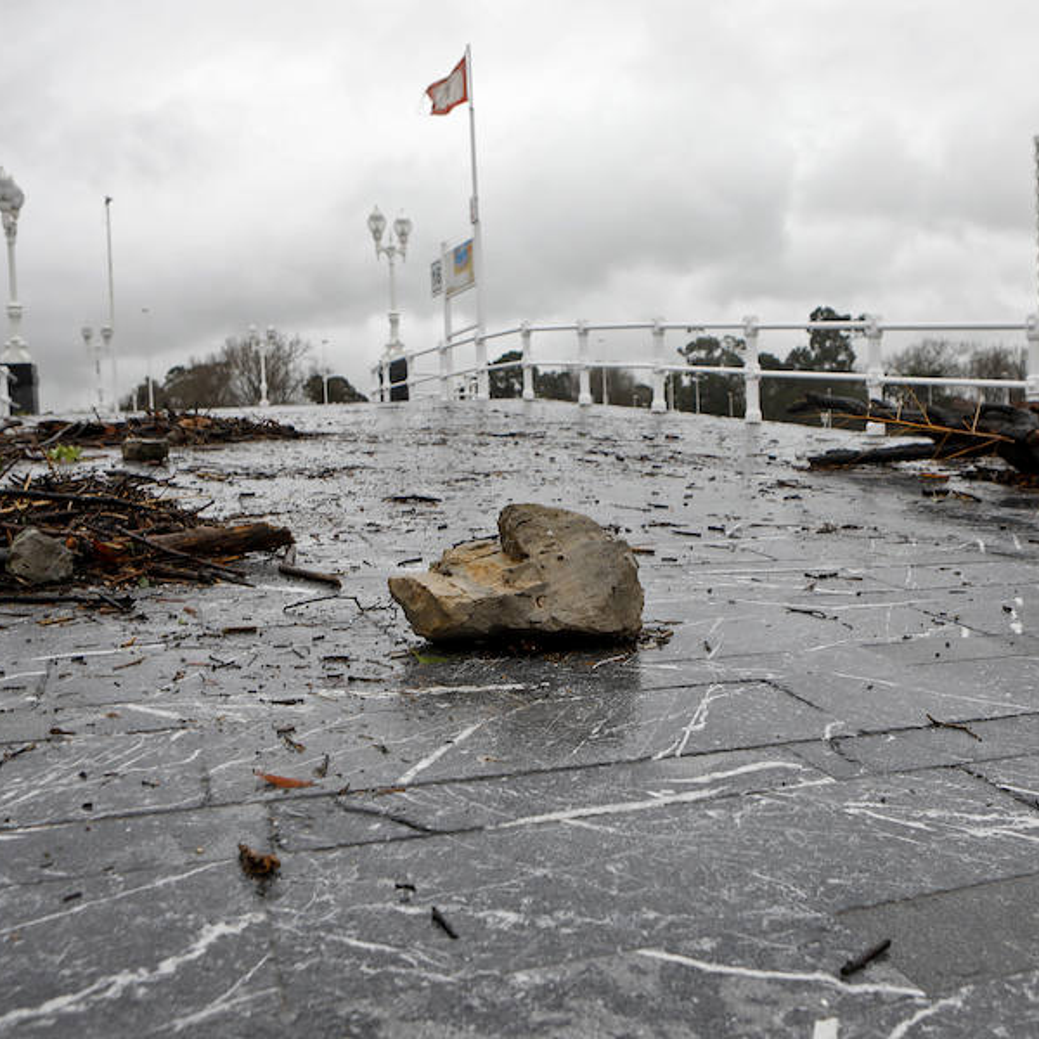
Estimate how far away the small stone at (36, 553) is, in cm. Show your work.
Edges: (7, 556), (74, 556)
Real size ≈ 30.6 cm
Size in pixels = 74 − 7 = 67 px
Focal length ≈ 970 px
Depth = focal length × real size / size in pixels = 970 × 30.6 / 67 = 443.0 cm
